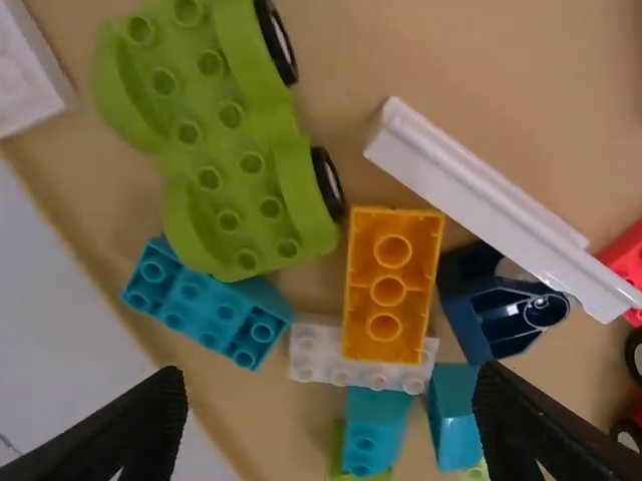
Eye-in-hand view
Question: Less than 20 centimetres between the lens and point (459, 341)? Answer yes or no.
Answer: yes

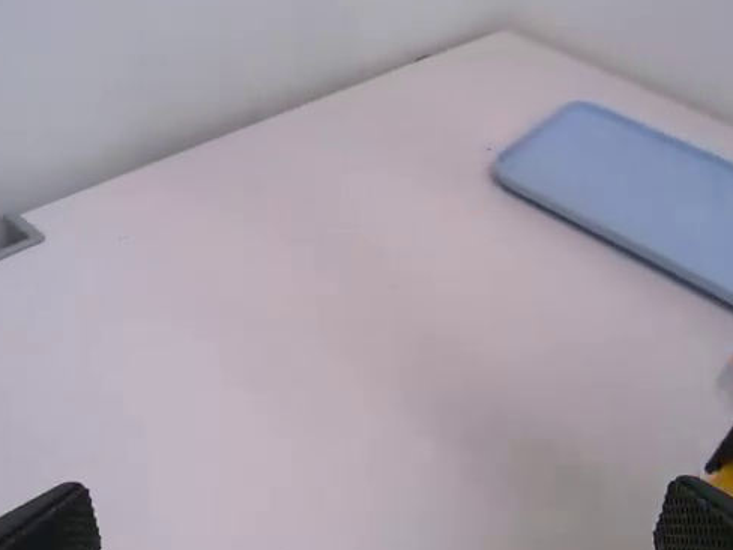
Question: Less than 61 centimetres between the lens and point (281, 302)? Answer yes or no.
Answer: yes

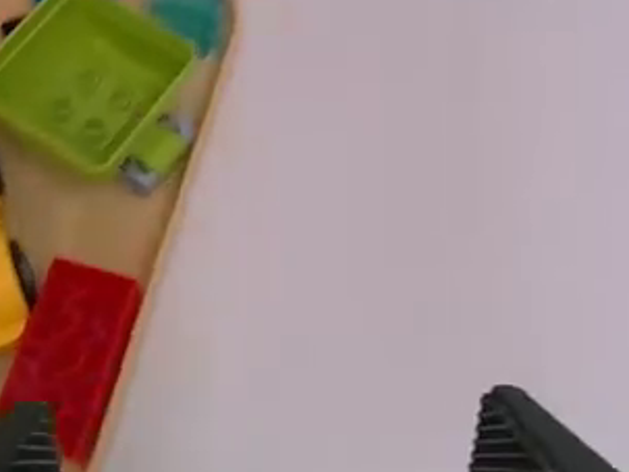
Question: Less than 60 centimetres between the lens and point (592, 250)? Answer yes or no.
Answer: yes

